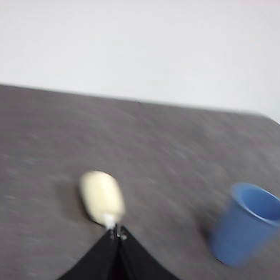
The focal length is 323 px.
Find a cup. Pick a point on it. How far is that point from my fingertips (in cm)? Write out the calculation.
Where the fingertips would meet: at (117, 237), depth ~ 13.3 cm
Cup: at (251, 223), depth ~ 42.4 cm
Forward = object depth - fingertip depth = 42.4 - 13.3 = 29.1 cm
Right of the fingertips ~ 17.5 cm
Down from the fingertips ~ 4.1 cm
Straight-line distance = sqrt(forward**2 + right**2 + down**2) = sqrt(29.1**2 + 17.5**2 + 4.1**2) = 34.2 cm
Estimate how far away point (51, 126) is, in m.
0.650
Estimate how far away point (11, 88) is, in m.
0.734
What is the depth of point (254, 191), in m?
0.465
